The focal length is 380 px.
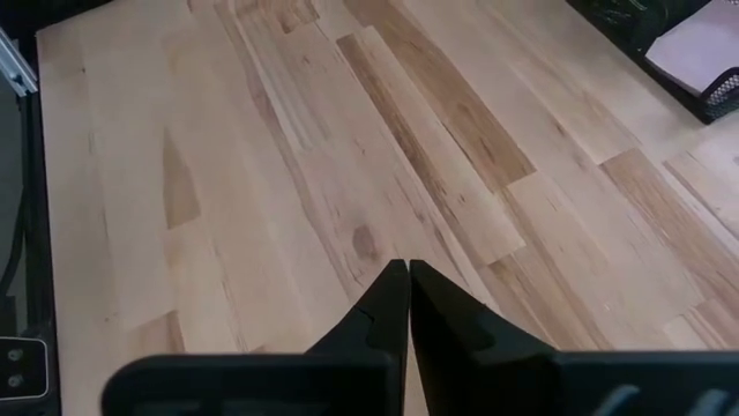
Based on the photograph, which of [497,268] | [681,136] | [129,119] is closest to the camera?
[497,268]

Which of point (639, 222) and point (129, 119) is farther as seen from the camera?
point (129, 119)

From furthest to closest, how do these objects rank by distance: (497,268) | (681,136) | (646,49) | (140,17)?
(140,17) > (646,49) > (681,136) > (497,268)

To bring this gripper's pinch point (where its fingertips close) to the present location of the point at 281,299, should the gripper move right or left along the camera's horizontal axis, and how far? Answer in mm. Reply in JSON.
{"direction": "left", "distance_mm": 82}

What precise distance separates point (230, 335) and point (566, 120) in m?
0.32

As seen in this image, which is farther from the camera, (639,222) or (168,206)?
(168,206)

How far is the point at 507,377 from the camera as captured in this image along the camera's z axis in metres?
0.04

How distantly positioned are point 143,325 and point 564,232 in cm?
32.5

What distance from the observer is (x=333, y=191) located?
0.32 m

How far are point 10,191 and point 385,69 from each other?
372 millimetres

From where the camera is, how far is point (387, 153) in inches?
12.79

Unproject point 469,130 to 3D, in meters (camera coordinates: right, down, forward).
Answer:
(0.081, -0.069, 0.325)

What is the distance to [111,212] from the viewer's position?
13.02 inches

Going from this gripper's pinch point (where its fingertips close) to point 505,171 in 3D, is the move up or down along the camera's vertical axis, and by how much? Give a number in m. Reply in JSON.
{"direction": "up", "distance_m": 0.049}

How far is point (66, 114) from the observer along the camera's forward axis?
0.39 meters

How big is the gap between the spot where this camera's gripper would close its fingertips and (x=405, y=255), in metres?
0.18

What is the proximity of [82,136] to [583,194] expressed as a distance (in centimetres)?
46.6

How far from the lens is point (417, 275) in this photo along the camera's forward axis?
0.09 m

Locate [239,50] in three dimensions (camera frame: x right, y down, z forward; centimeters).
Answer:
(-14.6, -17.0, 39.8)

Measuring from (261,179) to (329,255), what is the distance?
9.6cm

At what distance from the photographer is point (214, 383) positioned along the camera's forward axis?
3.5 centimetres

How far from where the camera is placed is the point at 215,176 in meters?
0.34

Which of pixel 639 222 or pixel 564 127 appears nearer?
pixel 639 222

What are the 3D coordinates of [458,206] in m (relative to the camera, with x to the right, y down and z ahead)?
(0.065, -0.003, 0.297)

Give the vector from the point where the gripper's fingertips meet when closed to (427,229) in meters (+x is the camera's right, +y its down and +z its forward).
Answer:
(0.030, -0.003, 0.183)

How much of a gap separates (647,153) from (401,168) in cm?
19.7

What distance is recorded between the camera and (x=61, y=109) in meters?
0.39
